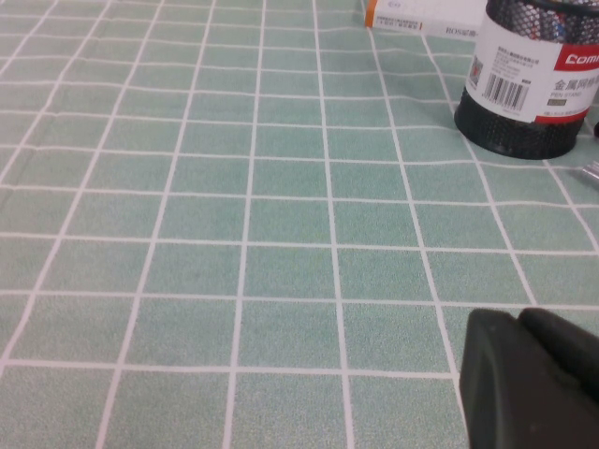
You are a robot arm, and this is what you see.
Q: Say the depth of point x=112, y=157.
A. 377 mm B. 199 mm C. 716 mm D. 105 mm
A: A
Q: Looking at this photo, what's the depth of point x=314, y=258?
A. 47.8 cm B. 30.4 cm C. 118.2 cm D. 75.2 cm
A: B
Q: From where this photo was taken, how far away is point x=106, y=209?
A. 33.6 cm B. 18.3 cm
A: A
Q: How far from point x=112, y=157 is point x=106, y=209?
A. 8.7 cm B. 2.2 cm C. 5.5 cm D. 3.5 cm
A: C
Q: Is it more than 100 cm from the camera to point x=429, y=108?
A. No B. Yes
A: A
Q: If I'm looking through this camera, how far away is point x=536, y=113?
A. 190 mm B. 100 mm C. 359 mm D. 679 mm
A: C
